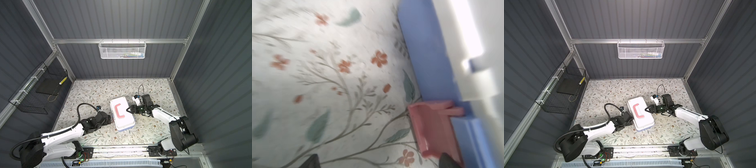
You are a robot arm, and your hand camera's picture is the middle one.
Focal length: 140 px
TCP correction for the pink latch at (430, 128) - Right 4.6 cm and up 0.2 cm.
the pink latch at (430, 128) forward separation from fingertips along the gripper's pointing direction - 2.8 cm.
